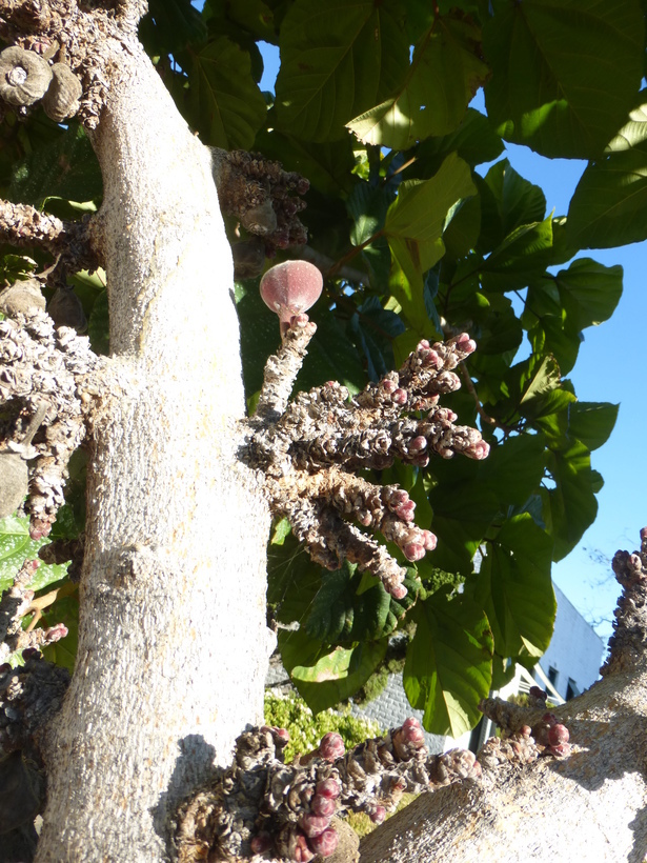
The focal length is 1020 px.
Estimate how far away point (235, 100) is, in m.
0.902
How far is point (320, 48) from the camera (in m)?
0.842
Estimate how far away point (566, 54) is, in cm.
78.5
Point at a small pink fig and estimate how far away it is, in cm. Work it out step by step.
Position in the image: (290, 289)
Edge pixels: (274, 312), (310, 264)
Size in pixels = sqrt((310 - 274)**2 + (312 - 264)**2) = 60 px
Real size ~ 3.5 cm
Distance = focal length * real size / size in pixels = 1020 * 3.5 / 60 = 59.5 cm
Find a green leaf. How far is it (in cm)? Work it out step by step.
Position in the image: (422, 232)
Edge pixels: (403, 312), (451, 154)
Size in pixels = sqrt((451 - 403)**2 + (312 - 154)**2) = 165 px
Real size ~ 12.2 cm
Distance = focal length * real size / size in pixels = 1020 * 12.2 / 165 = 75.4 cm
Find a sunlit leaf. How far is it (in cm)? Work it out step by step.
Position in the image: (518, 588)
Edge pixels: (516, 516), (520, 656)
Size in pixels = sqrt((520 - 516)**2 + (656 - 516)**2) = 140 px
Real size ~ 13.0 cm
Distance = focal length * real size / size in pixels = 1020 * 13.0 / 140 = 94.7 cm
